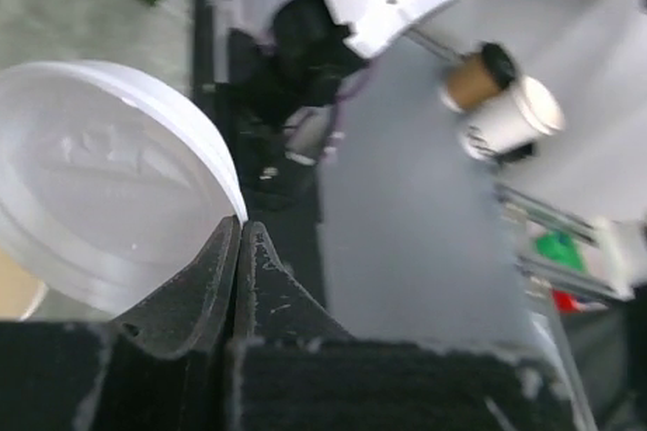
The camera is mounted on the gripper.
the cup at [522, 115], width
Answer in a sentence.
The span of the cup at [522, 115] from edge to edge is 0.080 meters.

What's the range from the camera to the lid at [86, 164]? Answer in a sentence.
Looking through the camera, the lid at [86, 164] is about 0.159 meters away.

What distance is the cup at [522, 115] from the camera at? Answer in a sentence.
The distance between the lens and the cup at [522, 115] is 0.775 meters.

